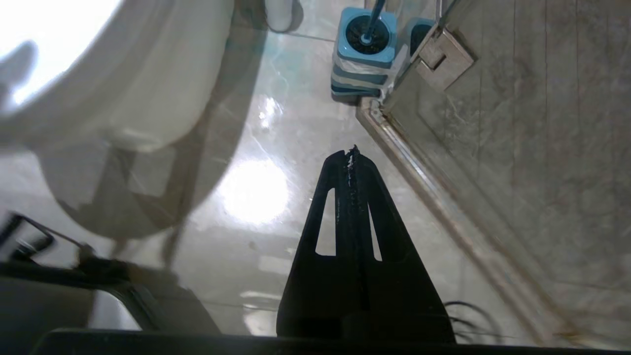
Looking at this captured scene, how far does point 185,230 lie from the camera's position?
1.991 ft

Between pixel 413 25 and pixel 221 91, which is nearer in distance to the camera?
pixel 413 25

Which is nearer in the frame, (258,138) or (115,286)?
(115,286)

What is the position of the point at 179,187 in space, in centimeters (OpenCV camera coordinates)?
(-27.3, 2.1, 62.4)

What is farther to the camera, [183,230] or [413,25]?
[183,230]

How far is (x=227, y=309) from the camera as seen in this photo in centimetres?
57.9

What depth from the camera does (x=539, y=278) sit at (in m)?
0.523

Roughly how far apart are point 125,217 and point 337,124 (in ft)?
1.505

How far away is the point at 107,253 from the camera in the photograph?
0.587 metres

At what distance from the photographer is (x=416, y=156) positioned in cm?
54.5

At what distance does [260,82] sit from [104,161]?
0.353m

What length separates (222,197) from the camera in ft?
2.047

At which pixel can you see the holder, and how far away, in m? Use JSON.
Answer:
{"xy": [364, 57], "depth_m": 0.530}

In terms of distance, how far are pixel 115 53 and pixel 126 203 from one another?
0.438 meters

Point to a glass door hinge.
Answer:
(441,56)

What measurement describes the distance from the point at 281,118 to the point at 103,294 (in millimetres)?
431

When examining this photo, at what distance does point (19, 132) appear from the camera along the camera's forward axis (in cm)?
24.3

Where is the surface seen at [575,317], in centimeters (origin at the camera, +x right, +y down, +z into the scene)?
(41.9, 22.8, 50.2)

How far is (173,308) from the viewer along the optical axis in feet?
1.881
